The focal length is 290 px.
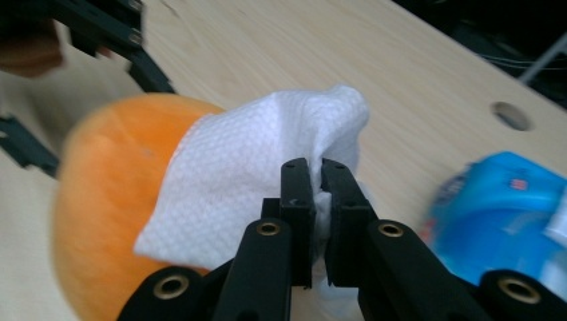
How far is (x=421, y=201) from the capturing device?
0.849 feet

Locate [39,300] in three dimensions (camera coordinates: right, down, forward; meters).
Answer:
(-0.145, 0.083, 0.172)

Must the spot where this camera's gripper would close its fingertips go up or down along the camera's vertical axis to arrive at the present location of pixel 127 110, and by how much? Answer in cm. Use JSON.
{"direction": "up", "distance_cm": 3.2}

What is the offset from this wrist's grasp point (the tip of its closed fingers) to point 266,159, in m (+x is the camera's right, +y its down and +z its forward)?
(-0.015, -0.007, 0.004)

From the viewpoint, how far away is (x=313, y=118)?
11.2 cm

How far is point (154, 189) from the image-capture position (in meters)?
0.12

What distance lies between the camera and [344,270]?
76mm

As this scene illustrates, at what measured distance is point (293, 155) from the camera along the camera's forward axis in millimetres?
113

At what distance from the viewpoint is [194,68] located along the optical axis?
31.2 centimetres

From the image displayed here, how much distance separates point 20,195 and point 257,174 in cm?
20.0

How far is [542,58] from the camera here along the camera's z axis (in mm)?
1452

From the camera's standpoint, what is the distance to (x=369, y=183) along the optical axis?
26.1 cm

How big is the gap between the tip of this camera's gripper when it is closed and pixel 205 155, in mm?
42

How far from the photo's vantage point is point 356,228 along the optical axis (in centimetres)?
7.4

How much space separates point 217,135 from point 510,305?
4.22 inches

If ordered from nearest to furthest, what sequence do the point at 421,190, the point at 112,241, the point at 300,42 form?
the point at 112,241, the point at 421,190, the point at 300,42

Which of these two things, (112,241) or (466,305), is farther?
(112,241)

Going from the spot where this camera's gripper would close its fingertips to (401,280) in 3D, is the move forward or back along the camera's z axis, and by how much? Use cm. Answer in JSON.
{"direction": "back", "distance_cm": 6.0}

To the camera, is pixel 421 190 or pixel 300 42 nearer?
pixel 421 190

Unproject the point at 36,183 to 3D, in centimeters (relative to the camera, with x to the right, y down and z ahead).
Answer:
(-18.1, 1.7, 21.2)

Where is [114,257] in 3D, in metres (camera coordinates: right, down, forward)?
(-0.062, 0.036, 0.107)

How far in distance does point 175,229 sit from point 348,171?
64 mm

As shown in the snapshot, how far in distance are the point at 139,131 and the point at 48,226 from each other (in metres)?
0.12

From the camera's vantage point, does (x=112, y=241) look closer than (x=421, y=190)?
Yes

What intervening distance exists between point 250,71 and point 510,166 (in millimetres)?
254

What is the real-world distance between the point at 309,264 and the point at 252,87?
25.9cm

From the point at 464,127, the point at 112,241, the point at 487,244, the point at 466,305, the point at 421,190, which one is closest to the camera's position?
the point at 466,305
